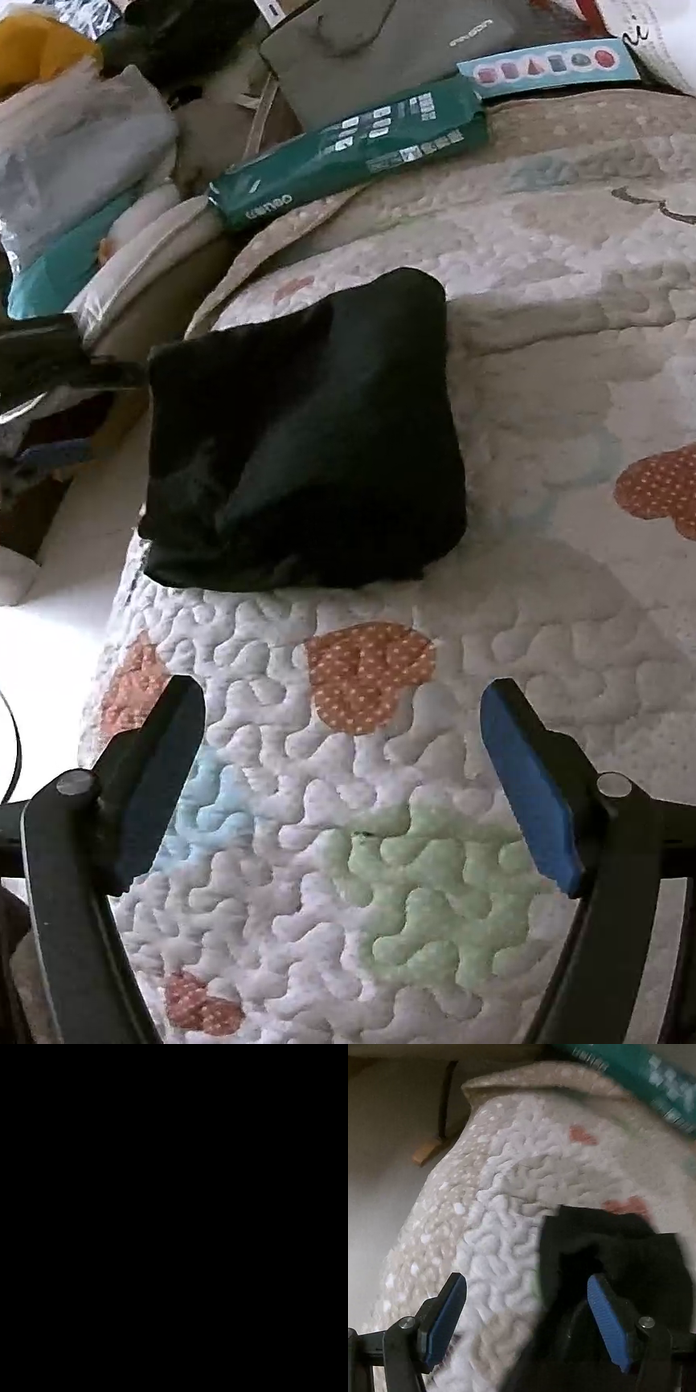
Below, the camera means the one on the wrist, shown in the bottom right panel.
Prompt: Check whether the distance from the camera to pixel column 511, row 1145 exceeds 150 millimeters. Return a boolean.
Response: true

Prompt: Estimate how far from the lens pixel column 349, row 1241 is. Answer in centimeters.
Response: It's about 43.7 centimeters away.

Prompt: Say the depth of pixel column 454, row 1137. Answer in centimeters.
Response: I'd estimate 55.5 centimeters.

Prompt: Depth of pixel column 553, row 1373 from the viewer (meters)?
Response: Estimated at 0.135 meters.

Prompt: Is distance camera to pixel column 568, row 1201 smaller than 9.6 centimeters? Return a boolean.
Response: false

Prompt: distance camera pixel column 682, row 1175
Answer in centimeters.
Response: Its depth is about 36.4 centimeters.

